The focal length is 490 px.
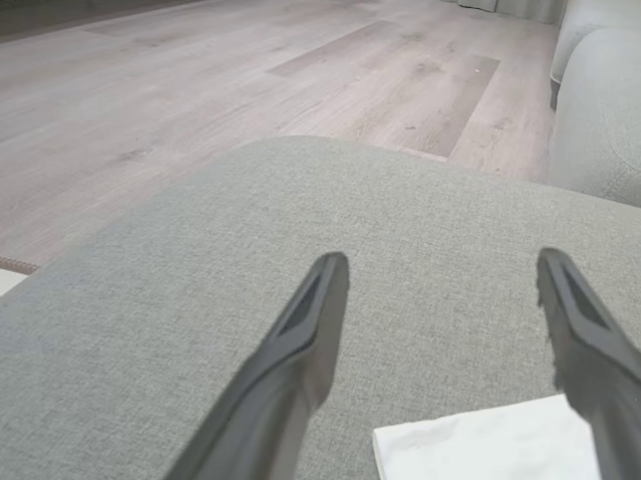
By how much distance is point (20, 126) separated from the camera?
131.6cm

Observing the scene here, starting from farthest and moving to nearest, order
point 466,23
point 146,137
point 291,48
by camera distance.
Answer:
point 466,23 → point 291,48 → point 146,137

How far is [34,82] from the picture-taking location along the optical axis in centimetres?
154.7

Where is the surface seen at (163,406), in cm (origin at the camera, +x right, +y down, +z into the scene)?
(-6.8, 7.4, 24.0)

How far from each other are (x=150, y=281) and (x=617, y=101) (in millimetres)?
779

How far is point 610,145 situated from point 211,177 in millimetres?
538

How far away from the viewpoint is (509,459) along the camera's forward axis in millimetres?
200

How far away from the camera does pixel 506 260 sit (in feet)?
1.029

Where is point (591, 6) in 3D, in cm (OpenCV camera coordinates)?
(109.8, -97.4, 177.9)

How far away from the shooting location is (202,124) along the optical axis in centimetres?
137.6

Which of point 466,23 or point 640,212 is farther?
point 466,23

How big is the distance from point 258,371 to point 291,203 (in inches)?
12.07

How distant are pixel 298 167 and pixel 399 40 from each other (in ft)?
7.013

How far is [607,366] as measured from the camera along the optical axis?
0.220 ft

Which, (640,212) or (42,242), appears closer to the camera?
(640,212)

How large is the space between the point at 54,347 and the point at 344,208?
0.192 m

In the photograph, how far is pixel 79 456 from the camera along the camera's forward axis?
22.5 cm

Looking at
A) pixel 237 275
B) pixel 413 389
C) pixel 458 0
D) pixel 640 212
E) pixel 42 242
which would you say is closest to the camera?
pixel 413 389

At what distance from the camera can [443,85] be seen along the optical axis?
1.814m

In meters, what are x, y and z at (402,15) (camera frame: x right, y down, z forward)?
(0.475, -1.345, 2.832)

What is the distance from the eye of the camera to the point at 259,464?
0.066m

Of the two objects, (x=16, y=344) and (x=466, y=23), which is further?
(x=466, y=23)

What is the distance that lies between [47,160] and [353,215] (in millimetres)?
1030
